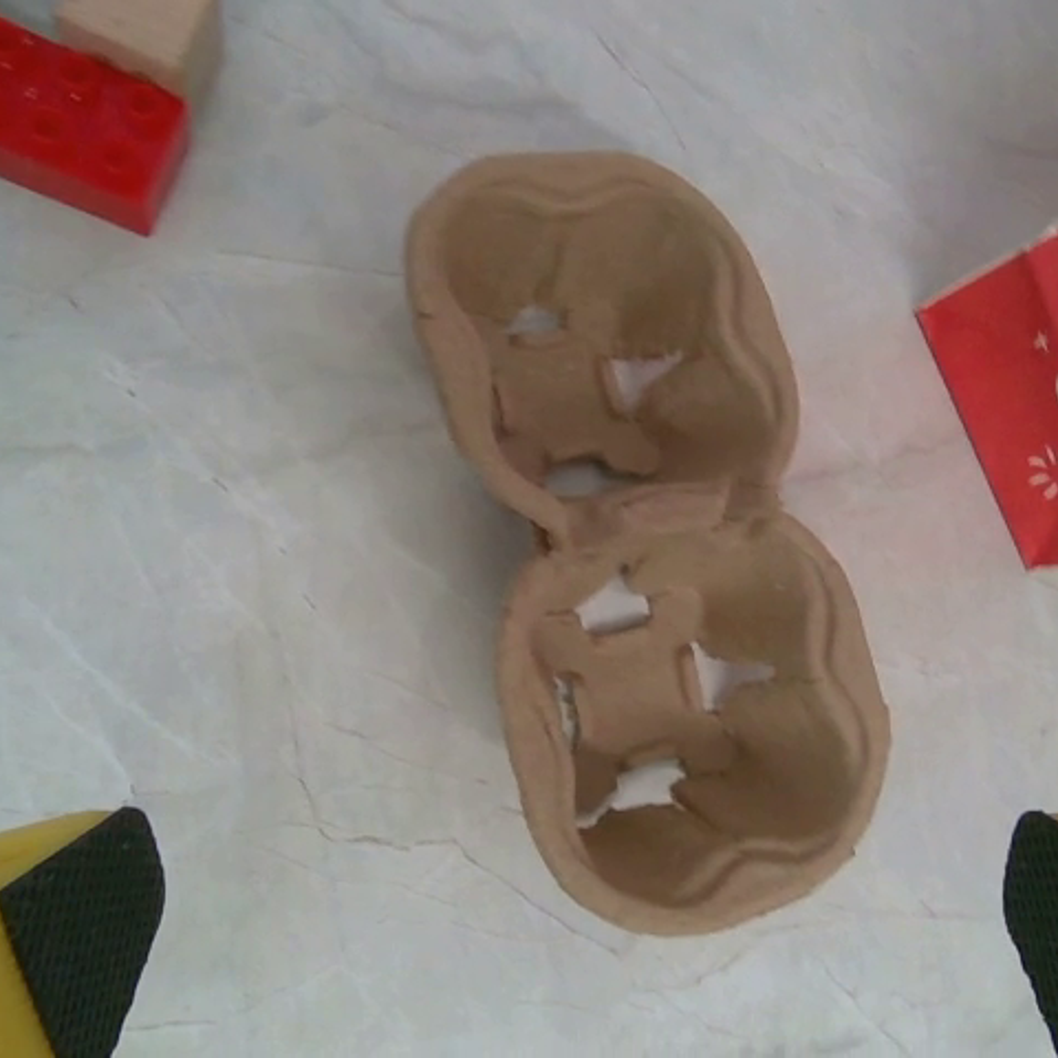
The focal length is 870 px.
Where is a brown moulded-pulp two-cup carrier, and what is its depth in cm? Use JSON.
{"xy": [629, 270], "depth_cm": 26.2}
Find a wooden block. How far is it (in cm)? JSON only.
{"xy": [164, 42], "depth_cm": 21.2}
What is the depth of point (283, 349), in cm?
24.1
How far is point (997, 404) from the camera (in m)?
0.31
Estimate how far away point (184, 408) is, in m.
0.23
